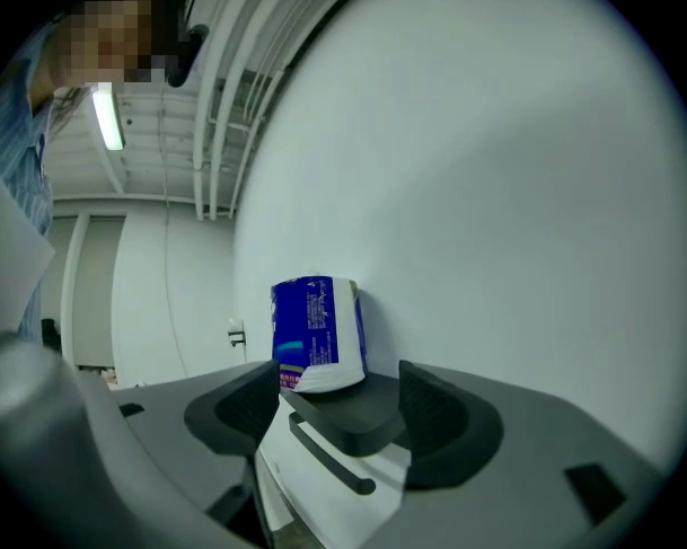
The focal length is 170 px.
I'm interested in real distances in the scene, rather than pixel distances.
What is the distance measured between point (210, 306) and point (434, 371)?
225.0 cm

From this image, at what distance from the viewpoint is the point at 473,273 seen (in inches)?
4.31

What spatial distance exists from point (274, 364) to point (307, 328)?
50 mm

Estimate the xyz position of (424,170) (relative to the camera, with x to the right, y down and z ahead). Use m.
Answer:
(0.077, -0.097, 0.138)

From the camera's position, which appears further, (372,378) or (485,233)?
(372,378)

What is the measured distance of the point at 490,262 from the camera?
0.328 feet

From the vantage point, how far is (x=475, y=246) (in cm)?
10.8

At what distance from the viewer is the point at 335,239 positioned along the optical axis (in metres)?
0.244

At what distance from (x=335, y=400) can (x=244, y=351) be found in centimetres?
122.7

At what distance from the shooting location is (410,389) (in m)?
0.073

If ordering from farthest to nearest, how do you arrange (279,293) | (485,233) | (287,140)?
(287,140) → (279,293) → (485,233)

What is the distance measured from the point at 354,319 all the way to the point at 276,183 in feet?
1.834

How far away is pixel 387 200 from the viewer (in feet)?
0.569

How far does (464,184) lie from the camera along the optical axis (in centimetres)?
11.2

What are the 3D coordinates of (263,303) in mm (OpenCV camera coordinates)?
(-283, 104, 562)

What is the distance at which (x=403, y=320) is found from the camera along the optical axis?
155mm

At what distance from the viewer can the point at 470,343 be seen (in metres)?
0.107

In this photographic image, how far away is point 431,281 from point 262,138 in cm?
154.7

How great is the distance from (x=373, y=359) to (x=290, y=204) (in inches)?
15.30

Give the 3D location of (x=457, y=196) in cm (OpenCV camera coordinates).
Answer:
(9.2, -6.3, 11.7)

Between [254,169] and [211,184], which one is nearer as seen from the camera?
[254,169]

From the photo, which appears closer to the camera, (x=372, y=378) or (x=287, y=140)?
(x=372, y=378)

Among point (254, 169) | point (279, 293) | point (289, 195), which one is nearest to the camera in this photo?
point (279, 293)
